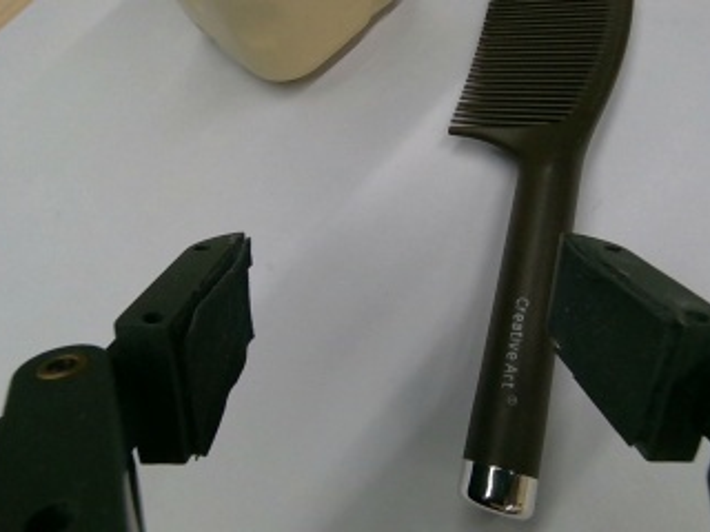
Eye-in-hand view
What's the z-distance of point x=216, y=171 from the camera? A rough figure will do. Reply in plain English.

Maybe 19 centimetres.

From this vantage point, how far off is point x=280, y=271? A rough figure will do. Reply in plain English.

Point x=280, y=271 sits about 17 centimetres away.

Now determine: point x=613, y=60 or point x=160, y=413, which is farther from the camera? Reply in plain English.

Farther: point x=613, y=60

Depth to point x=178, y=29, please. A rough figure will do. Reply in plain English.

Point x=178, y=29 sits about 23 centimetres away.

Let me know whether point x=14, y=109 is farther from the camera than 10 centimetres.

yes

Depth to point x=544, y=490, please. A rough figure will do. Reply in plain English.

13 centimetres from the camera.

Any idea how far point x=544, y=490 is from point x=14, y=109? A rough figure will do. Reply in plain English.

approx 28 centimetres

